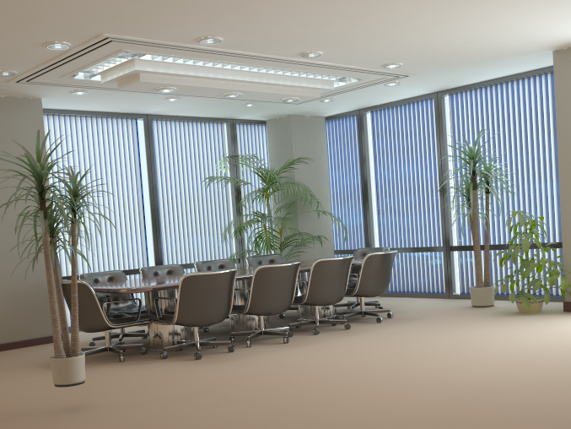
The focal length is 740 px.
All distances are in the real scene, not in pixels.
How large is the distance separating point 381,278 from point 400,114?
3688 mm

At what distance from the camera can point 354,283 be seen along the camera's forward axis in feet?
32.4

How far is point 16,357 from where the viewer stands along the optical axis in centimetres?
813

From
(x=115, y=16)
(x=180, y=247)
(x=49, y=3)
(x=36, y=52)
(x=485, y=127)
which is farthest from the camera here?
(x=180, y=247)

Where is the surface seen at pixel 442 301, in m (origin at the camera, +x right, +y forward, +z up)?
(2.28, 10.80, -1.26)

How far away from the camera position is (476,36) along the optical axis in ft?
25.8

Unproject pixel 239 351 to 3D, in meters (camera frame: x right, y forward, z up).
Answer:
(-0.47, 7.50, -1.40)

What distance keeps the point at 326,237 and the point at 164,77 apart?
5.25 meters

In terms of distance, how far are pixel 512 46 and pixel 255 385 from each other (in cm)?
495

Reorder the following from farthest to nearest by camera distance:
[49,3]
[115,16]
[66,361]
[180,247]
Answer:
1. [180,247]
2. [115,16]
3. [49,3]
4. [66,361]

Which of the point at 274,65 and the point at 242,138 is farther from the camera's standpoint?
the point at 242,138

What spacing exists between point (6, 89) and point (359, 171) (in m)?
5.91

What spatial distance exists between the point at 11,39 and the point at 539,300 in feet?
21.0

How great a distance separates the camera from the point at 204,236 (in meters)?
11.8

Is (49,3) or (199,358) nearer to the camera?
(49,3)

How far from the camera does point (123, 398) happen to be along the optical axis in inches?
223

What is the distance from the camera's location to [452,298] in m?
11.0

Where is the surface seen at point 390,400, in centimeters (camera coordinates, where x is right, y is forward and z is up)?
(71, 502, -127)

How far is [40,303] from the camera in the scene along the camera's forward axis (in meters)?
9.10

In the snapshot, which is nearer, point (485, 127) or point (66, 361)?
point (66, 361)

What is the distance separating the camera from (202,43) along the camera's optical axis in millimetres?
7159

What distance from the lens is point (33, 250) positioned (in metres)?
9.09

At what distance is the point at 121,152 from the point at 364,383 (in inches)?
254
